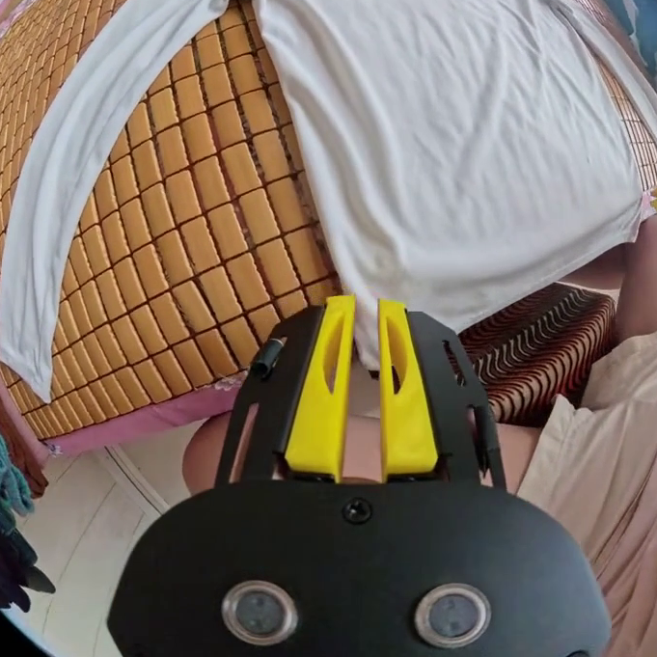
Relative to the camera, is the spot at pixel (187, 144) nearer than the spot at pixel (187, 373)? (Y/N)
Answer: Y.
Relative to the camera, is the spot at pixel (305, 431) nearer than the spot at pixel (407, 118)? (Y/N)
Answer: Y.
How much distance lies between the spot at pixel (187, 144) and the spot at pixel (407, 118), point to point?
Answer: 193 mm.
